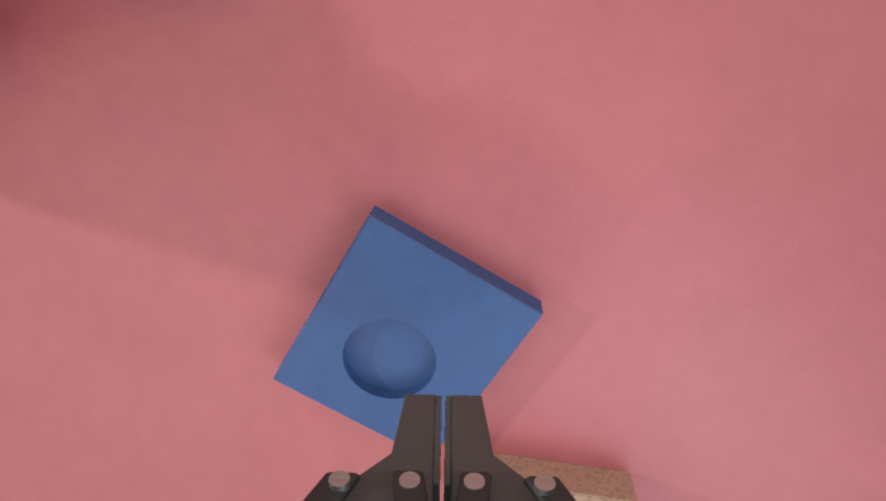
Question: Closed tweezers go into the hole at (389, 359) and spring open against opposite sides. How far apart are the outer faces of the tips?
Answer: 3 cm.

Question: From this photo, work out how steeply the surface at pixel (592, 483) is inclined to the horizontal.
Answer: 90 degrees.

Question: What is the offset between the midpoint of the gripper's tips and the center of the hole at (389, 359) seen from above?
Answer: 3 cm.

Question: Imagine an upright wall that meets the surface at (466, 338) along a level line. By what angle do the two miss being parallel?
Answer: 90 degrees.

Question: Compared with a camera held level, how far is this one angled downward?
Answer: 66 degrees.

